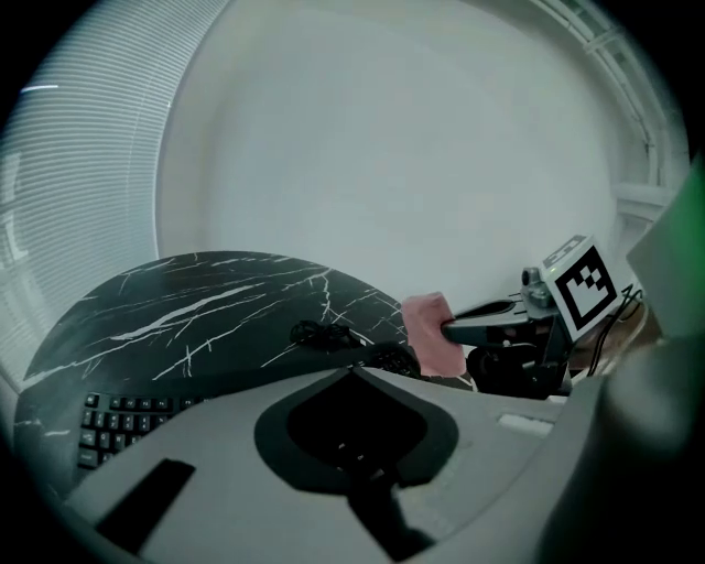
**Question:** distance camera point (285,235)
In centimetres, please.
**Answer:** 80.6

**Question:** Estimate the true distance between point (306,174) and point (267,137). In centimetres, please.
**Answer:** 31.5

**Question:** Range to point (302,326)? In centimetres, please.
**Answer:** 25.8

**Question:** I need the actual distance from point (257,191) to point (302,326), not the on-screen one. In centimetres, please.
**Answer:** 83.4

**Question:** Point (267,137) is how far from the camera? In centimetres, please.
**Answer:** 61.5

